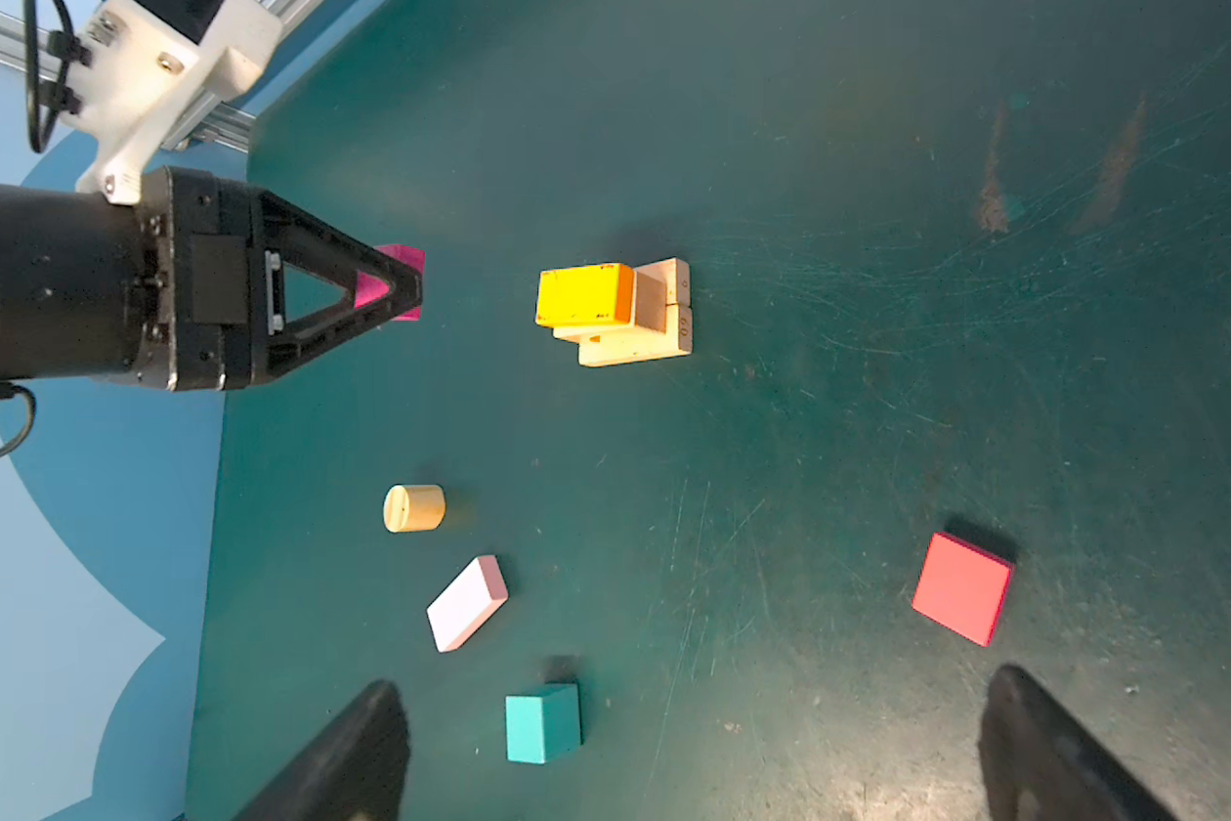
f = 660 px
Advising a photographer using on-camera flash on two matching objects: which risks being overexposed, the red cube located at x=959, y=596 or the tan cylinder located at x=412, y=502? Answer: The red cube.
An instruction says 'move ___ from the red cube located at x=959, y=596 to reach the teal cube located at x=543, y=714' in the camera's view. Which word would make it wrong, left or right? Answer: Right.
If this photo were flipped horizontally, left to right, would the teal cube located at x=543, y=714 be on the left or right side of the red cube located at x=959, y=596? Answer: Right.
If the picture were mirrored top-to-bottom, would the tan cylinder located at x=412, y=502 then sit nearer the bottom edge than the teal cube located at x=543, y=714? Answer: Yes.
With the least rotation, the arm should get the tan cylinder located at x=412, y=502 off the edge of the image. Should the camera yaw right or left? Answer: Right.
